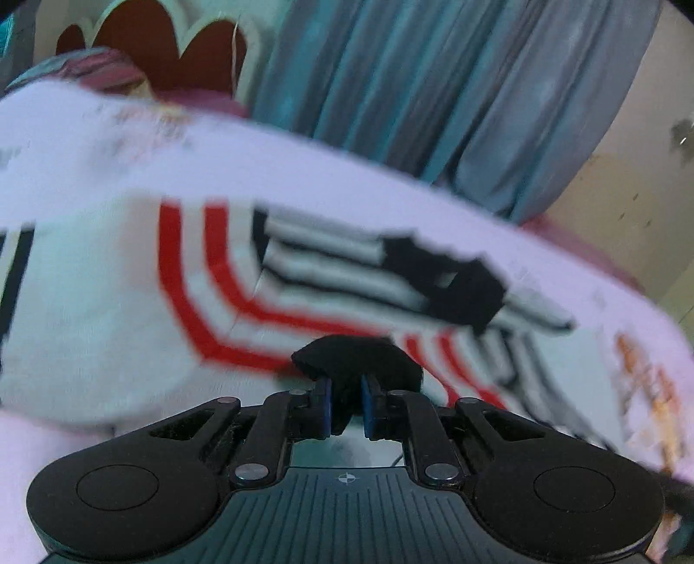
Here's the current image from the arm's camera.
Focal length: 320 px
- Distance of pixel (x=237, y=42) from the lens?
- 100.6 cm.
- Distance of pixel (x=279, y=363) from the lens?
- 18.5 cm.
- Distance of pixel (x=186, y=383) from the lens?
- 15.3 cm.
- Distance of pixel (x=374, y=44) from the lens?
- 100.8 cm.
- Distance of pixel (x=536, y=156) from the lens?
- 120.7 cm.
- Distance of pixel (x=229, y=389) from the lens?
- 16.2 cm.
